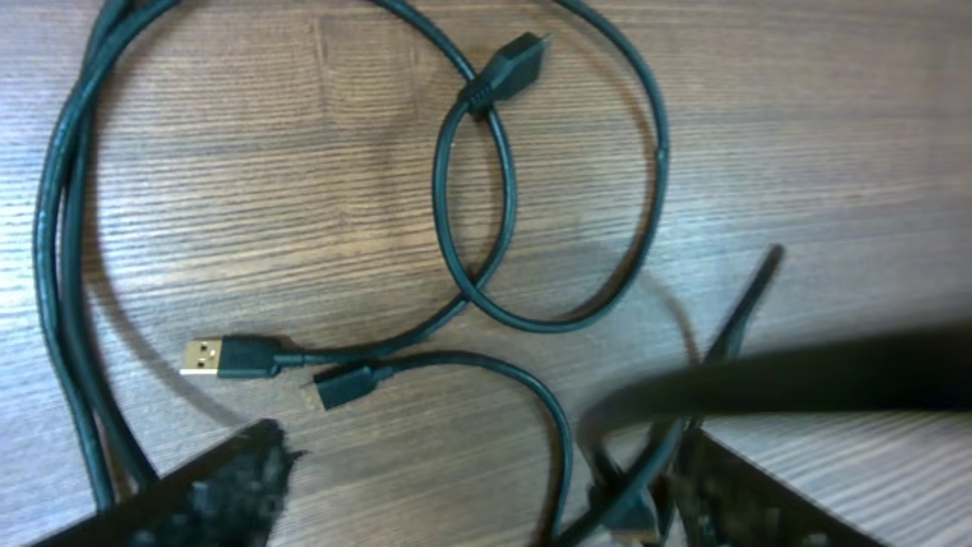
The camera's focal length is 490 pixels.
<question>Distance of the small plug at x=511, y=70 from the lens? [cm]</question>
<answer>approx. 19.5cm</answer>
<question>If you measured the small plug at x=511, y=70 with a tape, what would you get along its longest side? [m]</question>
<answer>approx. 0.041m</answer>
